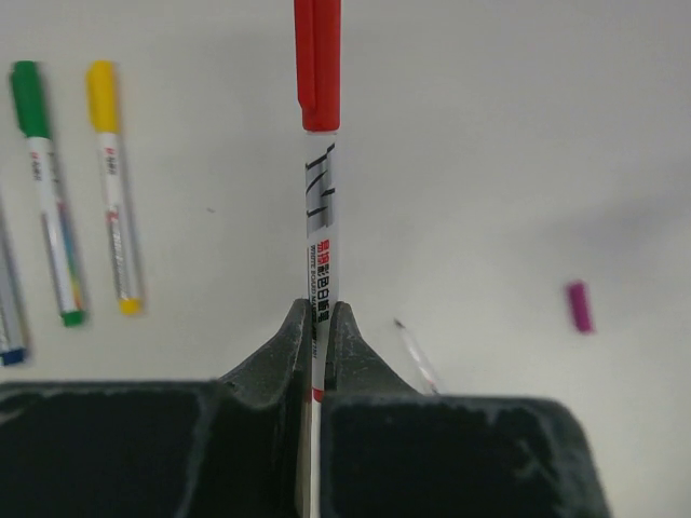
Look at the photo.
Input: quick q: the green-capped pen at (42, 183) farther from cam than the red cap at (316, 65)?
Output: Yep.
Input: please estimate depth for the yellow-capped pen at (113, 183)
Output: Estimated at 23.0 cm.
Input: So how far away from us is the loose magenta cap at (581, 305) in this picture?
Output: Roughly 34.0 cm.
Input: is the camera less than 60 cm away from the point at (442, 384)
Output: Yep.
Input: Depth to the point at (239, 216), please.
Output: I'd say 25.5 cm.
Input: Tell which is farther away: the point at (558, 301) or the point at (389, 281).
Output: The point at (558, 301) is more distant.
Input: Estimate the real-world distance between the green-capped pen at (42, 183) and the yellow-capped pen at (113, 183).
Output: Approximately 3.3 cm.
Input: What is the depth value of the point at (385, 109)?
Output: Looks like 30.3 cm.
